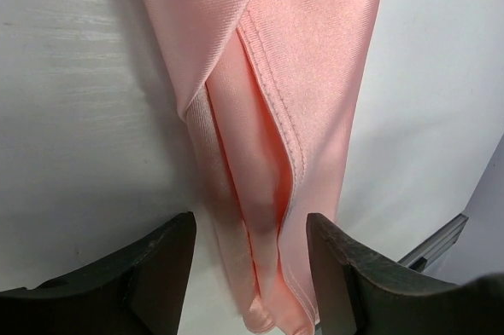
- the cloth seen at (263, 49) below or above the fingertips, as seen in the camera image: above
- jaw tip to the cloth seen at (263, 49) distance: 2.8 inches
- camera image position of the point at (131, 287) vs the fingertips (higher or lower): lower
